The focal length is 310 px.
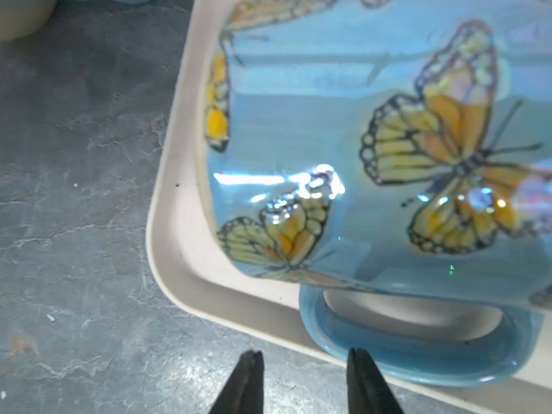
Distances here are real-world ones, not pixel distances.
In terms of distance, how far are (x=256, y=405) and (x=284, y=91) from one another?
74mm

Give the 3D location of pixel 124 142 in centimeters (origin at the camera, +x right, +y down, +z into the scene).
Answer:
(-8.4, -3.4, 18.3)

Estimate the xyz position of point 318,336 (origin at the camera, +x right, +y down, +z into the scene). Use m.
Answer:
(0.018, 0.048, 0.128)

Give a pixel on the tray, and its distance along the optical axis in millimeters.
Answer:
(177, 180), 165 millimeters

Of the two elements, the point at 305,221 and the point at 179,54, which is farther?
the point at 179,54

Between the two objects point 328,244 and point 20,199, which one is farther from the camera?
point 20,199

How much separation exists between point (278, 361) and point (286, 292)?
0.032 metres

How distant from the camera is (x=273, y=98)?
0.066 m

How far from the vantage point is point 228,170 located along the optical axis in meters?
0.070

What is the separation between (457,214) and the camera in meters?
0.059

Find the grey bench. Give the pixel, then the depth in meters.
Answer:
(12,151), 0.205 meters

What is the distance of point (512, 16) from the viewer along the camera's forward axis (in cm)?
5.6

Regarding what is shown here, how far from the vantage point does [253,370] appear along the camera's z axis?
0.085m

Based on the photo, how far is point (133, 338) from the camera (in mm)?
180

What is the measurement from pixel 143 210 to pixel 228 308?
71mm

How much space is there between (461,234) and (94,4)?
0.740ft

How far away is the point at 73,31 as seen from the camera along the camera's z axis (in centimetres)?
19.4

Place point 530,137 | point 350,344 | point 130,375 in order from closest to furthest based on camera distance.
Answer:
1. point 530,137
2. point 350,344
3. point 130,375

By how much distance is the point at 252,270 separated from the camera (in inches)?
3.40
